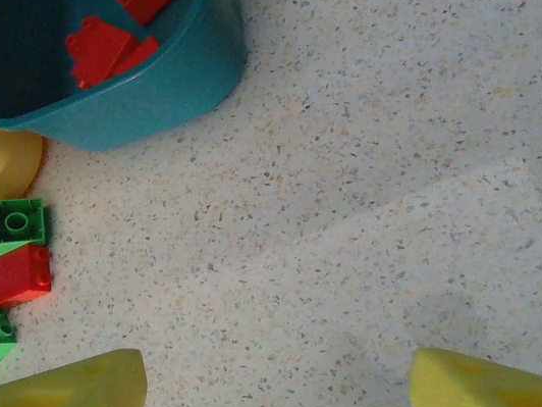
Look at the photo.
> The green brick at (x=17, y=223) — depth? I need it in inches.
Somewhere near 10.4 in.
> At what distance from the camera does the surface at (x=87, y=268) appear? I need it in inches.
Approximately 9.8 in.
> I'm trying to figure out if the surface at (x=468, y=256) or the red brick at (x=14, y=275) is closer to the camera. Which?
The surface at (x=468, y=256) is closer to the camera.
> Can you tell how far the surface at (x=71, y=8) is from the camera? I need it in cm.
Maybe 31.7 cm.
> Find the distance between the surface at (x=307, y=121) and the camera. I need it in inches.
8.6 in, roughly.
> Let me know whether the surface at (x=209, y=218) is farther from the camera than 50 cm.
no
